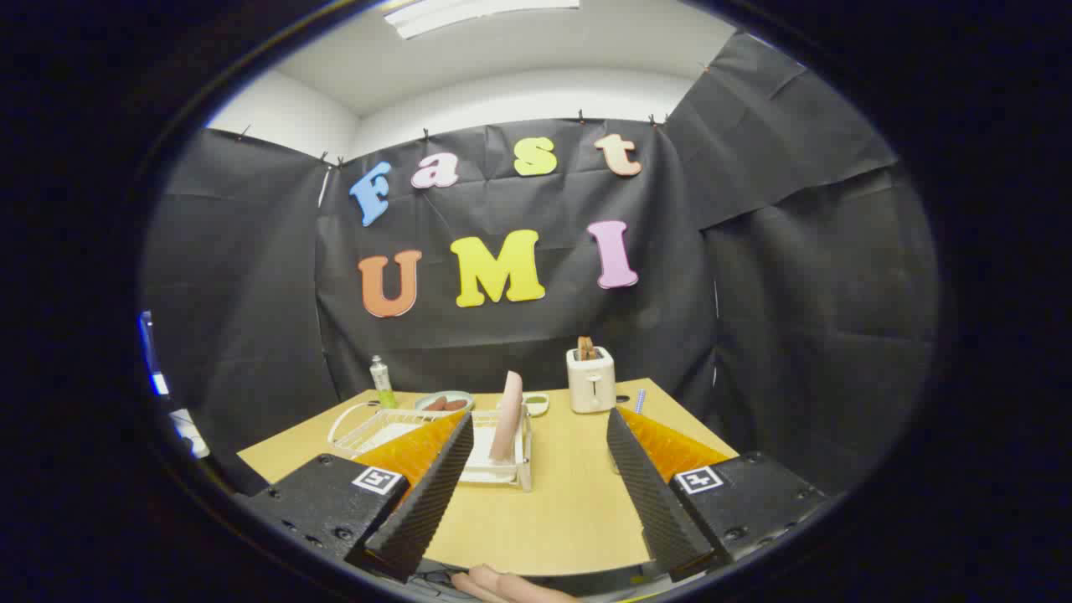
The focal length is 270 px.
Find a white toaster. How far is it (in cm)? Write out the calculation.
Position in the image: (590, 378)
Opposite edges: (568, 382), (613, 377)
Span in pixels = sqrt((613 - 568)**2 + (382 - 377)**2) = 45 px
Physical span ~ 12.2 cm
Distance = focal length * physical span / span in pixels = 270 * 12.2 / 45 = 73.2 cm
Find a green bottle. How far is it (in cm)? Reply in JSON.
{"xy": [382, 381], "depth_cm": 72.9}
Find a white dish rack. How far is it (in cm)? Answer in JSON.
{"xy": [500, 466], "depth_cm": 36.0}
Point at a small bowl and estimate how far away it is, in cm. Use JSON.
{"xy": [536, 404], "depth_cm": 75.8}
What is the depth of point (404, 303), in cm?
100.9
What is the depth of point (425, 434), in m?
0.105
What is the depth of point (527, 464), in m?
0.371
